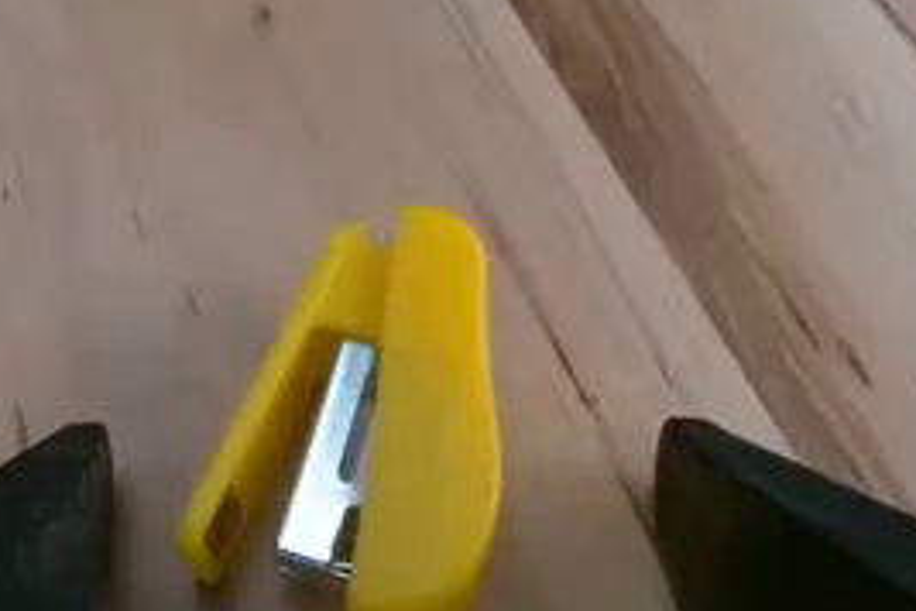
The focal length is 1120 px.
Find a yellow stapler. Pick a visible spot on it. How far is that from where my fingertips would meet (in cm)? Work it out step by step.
Where the fingertips would meet: pixel (408, 468), depth ≈ 10.9 cm
Yellow stapler: pixel (379, 355), depth ≈ 10.6 cm
Forward = object depth − fingertip depth = 10.6 − 10.9 = -0.3 cm
Right of the fingertips ≈ -0.3 cm
Down from the fingertips ≈ -1.1 cm
Total distance = √(forward² + right² + down²) = √((-0.3)² + (-0.3)² + (-1.1)²) = 1.2 cm
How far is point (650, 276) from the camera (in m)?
0.123
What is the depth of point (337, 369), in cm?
10.7
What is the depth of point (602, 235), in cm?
12.5
